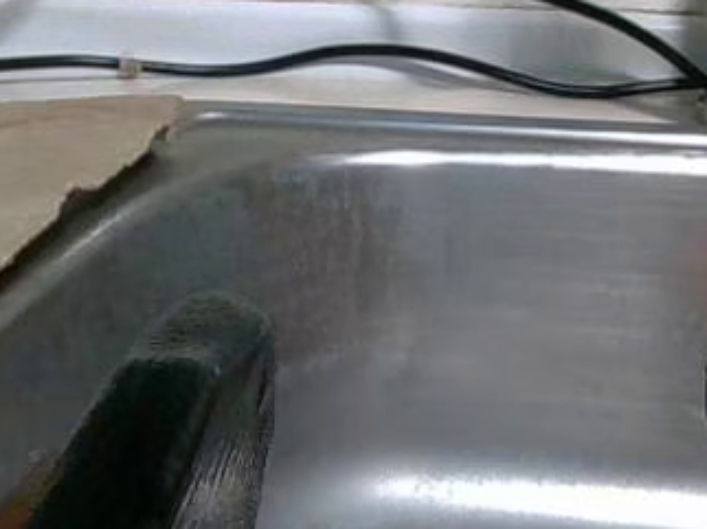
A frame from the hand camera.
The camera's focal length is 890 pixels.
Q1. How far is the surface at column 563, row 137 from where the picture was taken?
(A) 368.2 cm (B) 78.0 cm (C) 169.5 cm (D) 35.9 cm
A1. (D)

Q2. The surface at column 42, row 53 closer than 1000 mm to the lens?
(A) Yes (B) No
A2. (A)

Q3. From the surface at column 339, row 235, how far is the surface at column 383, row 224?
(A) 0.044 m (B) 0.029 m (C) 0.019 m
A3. (C)

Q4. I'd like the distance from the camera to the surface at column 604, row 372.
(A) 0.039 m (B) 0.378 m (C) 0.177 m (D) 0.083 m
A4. (B)

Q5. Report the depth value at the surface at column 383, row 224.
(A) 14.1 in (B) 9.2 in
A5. (A)

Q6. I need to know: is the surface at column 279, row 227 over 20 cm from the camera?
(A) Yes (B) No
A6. (A)

